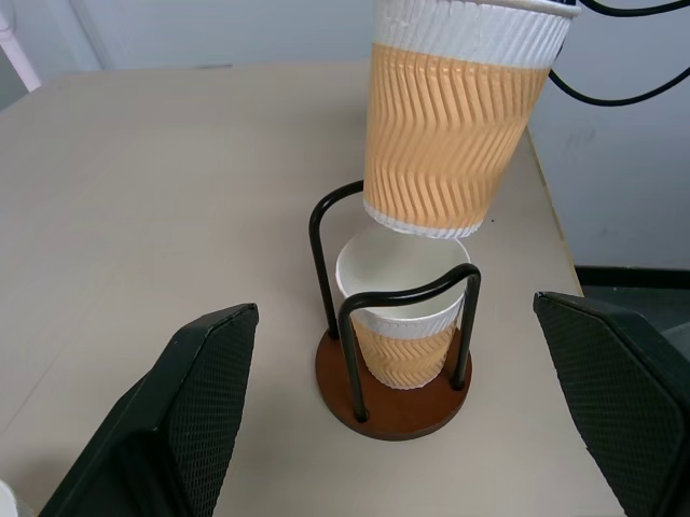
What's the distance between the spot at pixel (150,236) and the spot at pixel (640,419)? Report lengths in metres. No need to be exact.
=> 0.39m
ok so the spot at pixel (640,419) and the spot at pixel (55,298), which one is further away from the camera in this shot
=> The spot at pixel (55,298)
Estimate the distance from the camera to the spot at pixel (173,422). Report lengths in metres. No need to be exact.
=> 0.06m
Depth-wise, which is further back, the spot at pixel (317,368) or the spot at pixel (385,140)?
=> The spot at pixel (317,368)
